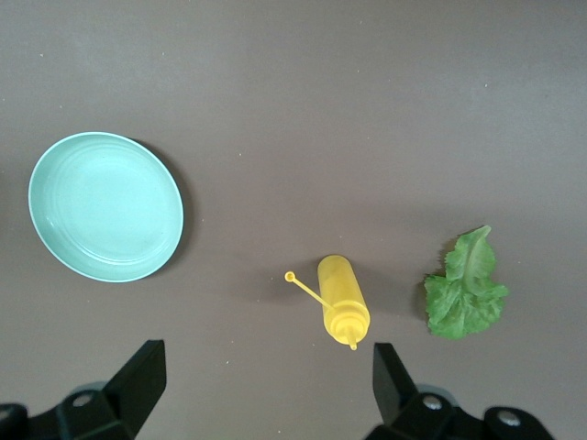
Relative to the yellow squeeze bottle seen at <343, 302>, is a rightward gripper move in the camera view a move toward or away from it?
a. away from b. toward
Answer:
b. toward
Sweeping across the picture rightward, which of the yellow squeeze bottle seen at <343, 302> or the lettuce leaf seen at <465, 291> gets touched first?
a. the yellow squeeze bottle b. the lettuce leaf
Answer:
a. the yellow squeeze bottle
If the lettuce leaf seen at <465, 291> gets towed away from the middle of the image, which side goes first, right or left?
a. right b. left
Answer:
a. right
